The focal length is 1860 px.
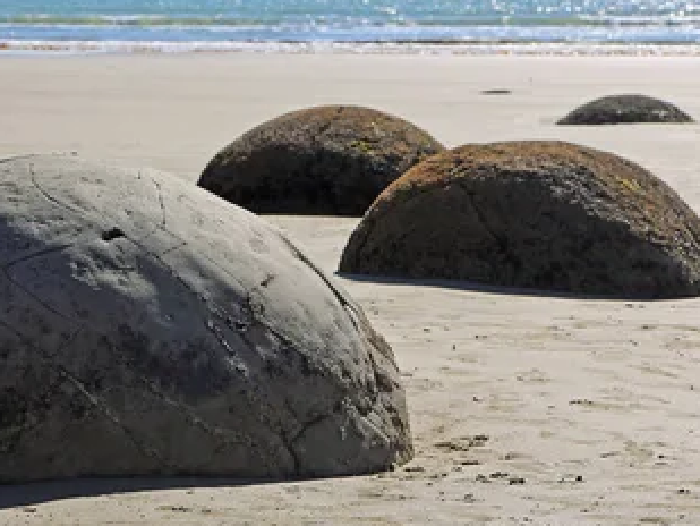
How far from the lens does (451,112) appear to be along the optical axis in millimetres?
23425

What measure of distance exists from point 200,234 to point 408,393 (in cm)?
147

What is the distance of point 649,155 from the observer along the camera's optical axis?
17349mm

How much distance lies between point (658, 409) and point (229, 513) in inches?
84.2

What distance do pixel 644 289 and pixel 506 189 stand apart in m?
0.87

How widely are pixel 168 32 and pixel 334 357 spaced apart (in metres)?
51.7

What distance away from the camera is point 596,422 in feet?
21.1

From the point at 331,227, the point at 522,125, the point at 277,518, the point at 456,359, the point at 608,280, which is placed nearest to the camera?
the point at 277,518

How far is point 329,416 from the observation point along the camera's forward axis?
18.5ft

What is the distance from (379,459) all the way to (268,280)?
652mm

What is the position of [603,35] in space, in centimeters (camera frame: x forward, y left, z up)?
(5706, -773, 694)

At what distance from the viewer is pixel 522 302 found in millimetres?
9109

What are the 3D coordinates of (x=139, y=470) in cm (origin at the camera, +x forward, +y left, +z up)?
(540, 61, -60)

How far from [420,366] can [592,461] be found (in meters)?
1.68

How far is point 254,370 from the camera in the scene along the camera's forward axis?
551 centimetres

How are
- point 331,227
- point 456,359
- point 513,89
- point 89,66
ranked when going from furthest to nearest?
point 89,66 > point 513,89 > point 331,227 > point 456,359

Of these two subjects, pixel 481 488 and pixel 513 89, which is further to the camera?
pixel 513 89

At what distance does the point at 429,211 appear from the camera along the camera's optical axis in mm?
9815

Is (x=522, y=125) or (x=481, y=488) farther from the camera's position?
(x=522, y=125)

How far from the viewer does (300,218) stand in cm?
1245

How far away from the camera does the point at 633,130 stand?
20079 mm

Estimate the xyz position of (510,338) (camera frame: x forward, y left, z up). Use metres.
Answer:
(8.10, -0.70, -0.33)

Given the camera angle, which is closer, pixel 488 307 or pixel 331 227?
pixel 488 307
